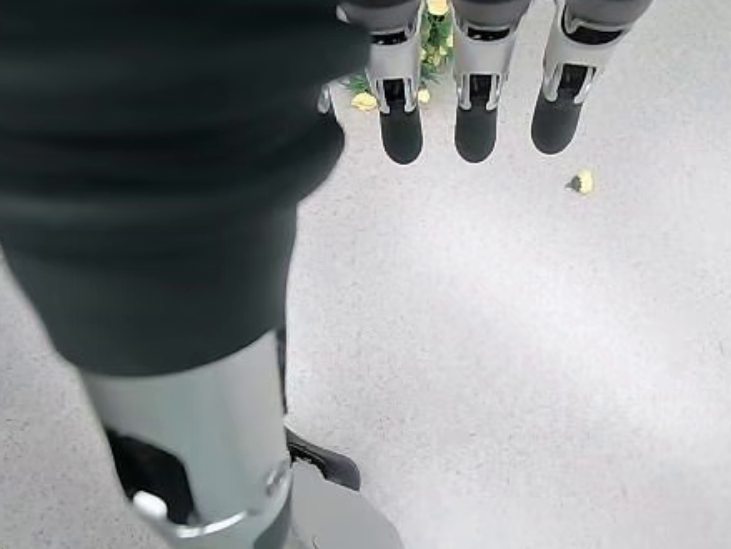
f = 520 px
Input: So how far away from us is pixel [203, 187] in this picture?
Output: 7.8 centimeters
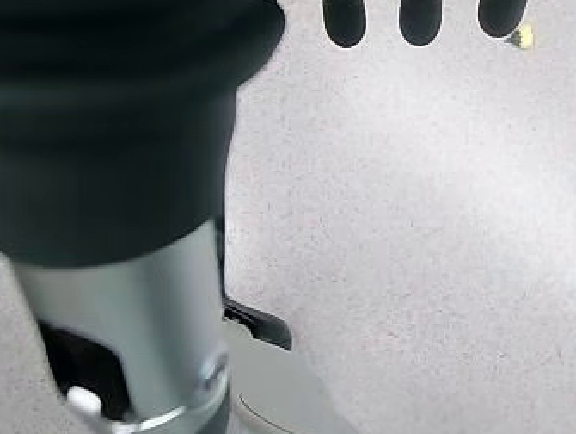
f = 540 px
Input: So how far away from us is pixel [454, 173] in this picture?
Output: 60.3 centimeters
